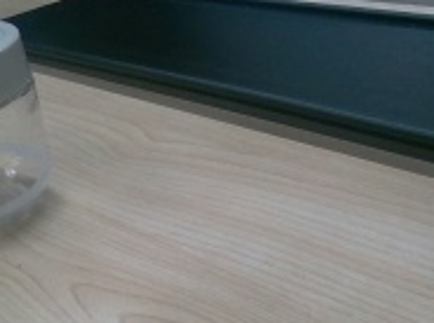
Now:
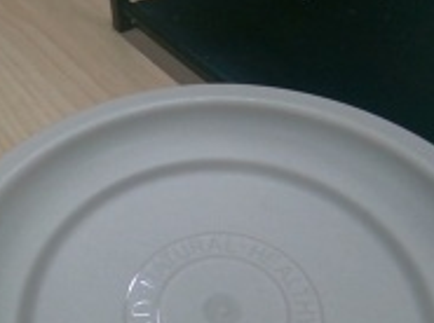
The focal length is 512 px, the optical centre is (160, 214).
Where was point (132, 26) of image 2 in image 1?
out of view
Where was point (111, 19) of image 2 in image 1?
out of view
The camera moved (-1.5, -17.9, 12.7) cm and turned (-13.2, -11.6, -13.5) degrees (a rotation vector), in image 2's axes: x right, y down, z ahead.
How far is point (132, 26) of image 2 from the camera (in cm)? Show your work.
In image 1: out of view, so can't triangulate
Estimated depth ≈ 33.7 cm
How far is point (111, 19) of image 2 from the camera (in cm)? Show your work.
In image 1: out of view, so can't triangulate
Estimated depth ≈ 34.9 cm
